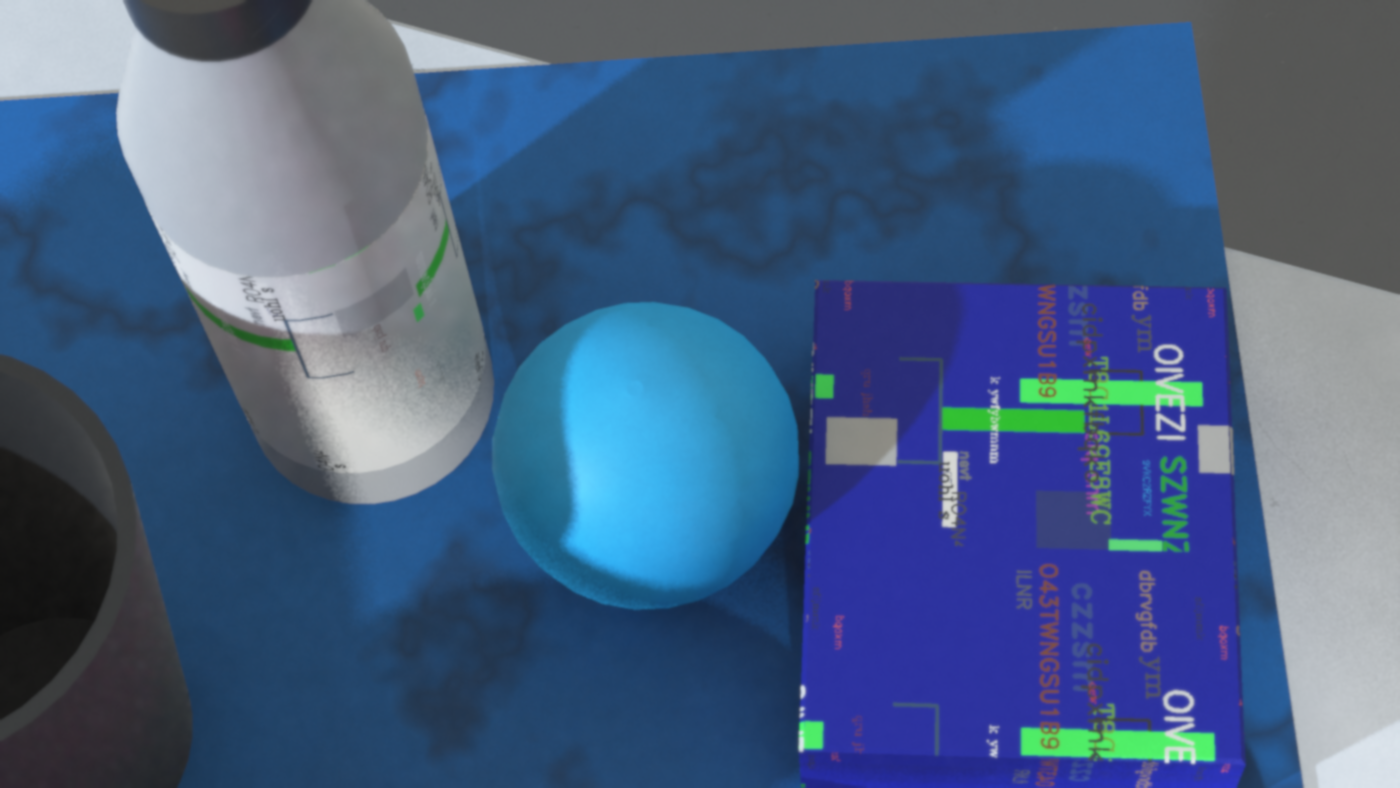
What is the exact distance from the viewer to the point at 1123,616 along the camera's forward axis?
1.605 ft

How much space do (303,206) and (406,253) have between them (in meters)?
0.03

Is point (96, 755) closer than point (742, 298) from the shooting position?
Yes

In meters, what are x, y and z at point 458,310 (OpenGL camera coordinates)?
(-0.044, 0.015, -0.501)

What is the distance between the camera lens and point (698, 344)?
48.9 cm

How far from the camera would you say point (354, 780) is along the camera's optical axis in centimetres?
51.1

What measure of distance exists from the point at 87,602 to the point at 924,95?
0.20 m

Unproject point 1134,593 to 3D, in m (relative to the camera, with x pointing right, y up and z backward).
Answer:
(0.078, -0.036, -0.491)

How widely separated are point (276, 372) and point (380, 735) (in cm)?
7.6

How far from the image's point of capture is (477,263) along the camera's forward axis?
0.56m

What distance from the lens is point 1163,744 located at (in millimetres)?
478

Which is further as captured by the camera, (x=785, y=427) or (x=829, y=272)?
(x=829, y=272)

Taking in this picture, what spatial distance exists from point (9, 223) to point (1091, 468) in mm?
230

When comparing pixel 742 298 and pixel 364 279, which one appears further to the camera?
pixel 742 298

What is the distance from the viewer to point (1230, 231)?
1.50 meters

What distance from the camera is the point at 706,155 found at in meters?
0.57

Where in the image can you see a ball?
[645, 455]

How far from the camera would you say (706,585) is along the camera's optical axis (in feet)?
1.62
